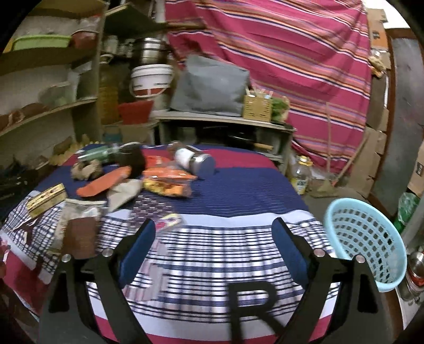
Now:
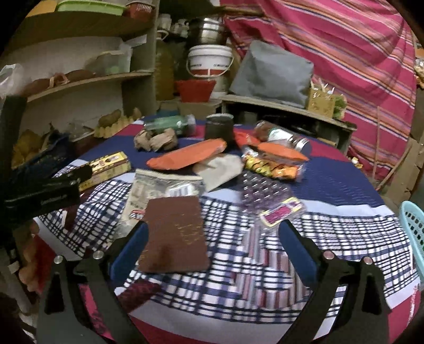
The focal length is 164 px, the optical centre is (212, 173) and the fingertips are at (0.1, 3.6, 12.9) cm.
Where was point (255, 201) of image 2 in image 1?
[138, 218]
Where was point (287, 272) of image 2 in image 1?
[147, 275]
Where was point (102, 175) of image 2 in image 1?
[48, 203]
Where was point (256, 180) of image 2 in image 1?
[147, 200]
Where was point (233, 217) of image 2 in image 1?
[122, 231]
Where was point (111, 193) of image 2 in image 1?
[53, 217]
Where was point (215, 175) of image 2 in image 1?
[118, 198]
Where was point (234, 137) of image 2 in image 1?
[144, 161]
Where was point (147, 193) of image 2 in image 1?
[71, 215]
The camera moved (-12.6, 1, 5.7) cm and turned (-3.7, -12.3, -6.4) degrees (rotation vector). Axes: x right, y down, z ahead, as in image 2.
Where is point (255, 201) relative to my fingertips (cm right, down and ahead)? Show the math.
Match in image 1: (138, 218)
Lens distortion: too large to triangulate
Depth ~ 20.6 cm
Right of the camera = (x - centre x) * depth / focal length = (255 - 212) * 20.6 / 164 = 5.4 cm
Down from the camera = (y - centre y) * depth / focal length = (201 - 173) * 20.6 / 164 = 3.5 cm
From the fingertips = (right, down, depth) - fingertips = (5.4, 3.5, 20.6) - (0.1, 3.6, 12.9) = (5.3, -0.1, 7.7) cm
Is that point where the fingertips would close? no
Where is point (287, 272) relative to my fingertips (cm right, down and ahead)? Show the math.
Match in image 1: (147, 275)
Lens distortion: too large to triangulate
Depth ~ 12.5 cm
Right of the camera ~ 7.3 cm
Down from the camera ~ 9.6 cm
From the fingertips = (right, down, depth) - fingertips = (7.3, 9.6, 12.5) - (0.1, 3.6, 12.9) = (7.2, 6.0, -0.4) cm
Is that point where the fingertips would close? no
